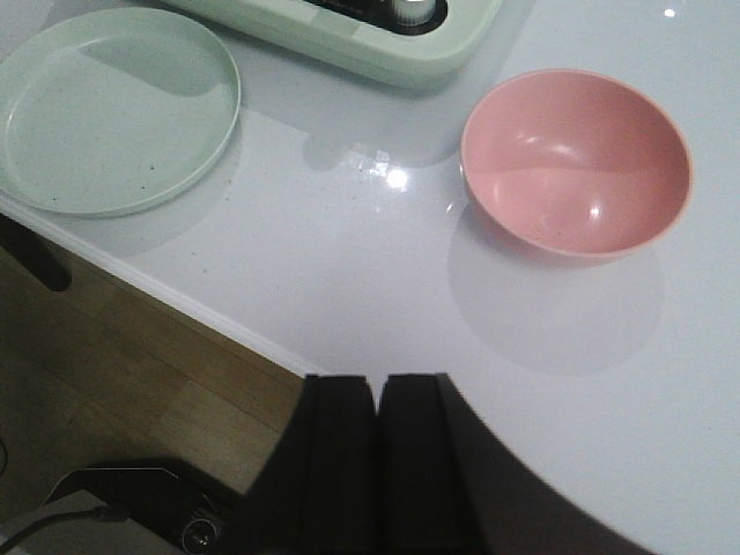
**Guess how far point (605, 246) is from the lens.**
36.0 centimeters

**distance from camera to point (641, 31)?**
46.0 centimeters

**Tell me by how much point (42, 297) is farther from the camera than point (79, 127).**
79.9 centimeters

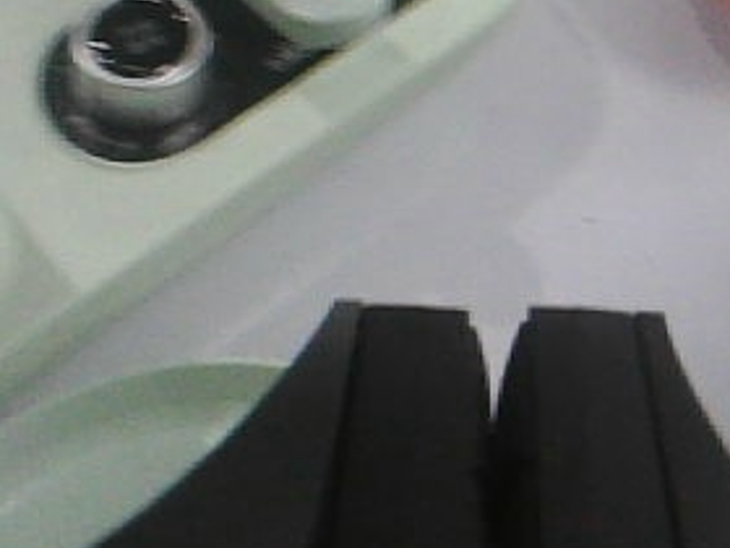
**Guess how far point (564, 63) is from the lens.**
43.2 centimeters

**distance from camera to point (408, 264)?**
39.5 centimeters

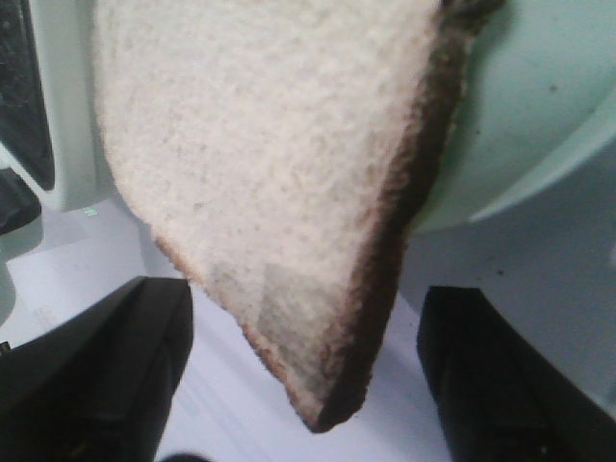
**Guess how far point (274, 350) is from the lens.**
12.3 centimeters

**distance from camera to point (89, 132)?**
18.9 centimeters

